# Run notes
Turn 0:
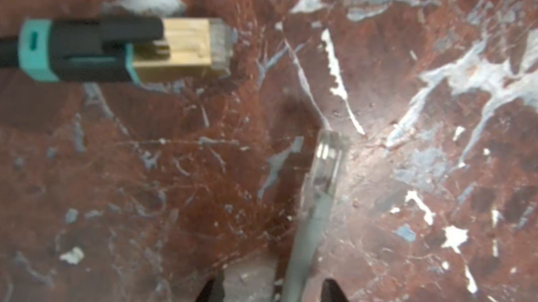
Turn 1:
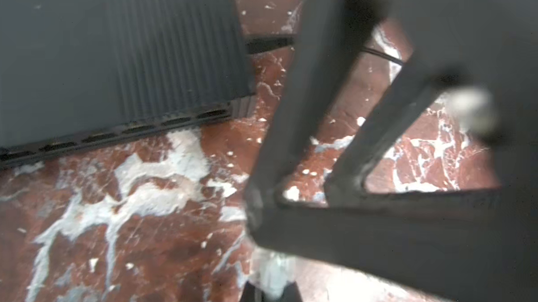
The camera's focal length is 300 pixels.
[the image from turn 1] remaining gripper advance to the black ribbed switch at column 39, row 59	1.9 inches
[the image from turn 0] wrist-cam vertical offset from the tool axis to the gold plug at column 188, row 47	2.8 inches up
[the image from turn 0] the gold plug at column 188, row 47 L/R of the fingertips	Left
